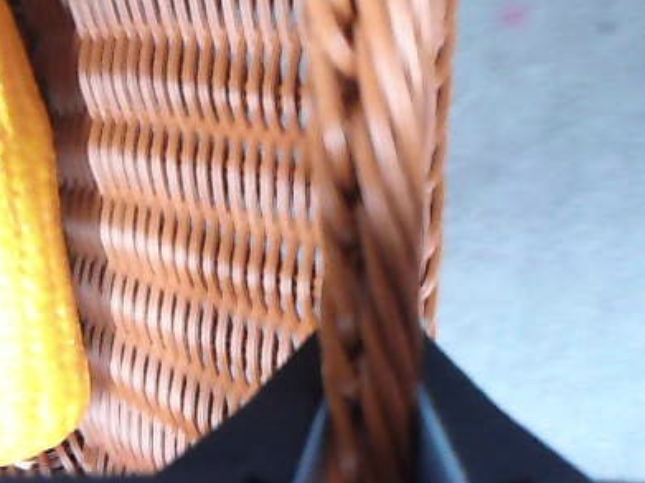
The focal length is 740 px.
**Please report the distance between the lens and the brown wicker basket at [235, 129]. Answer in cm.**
Estimated at 17.8 cm.

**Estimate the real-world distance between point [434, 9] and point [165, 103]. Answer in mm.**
Best guess: 114 mm.

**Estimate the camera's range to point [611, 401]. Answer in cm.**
It's roughly 32.0 cm from the lens.

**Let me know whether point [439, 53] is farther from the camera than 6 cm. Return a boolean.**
true

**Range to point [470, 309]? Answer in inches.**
It's about 12.8 in away.

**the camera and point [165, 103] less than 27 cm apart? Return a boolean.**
true

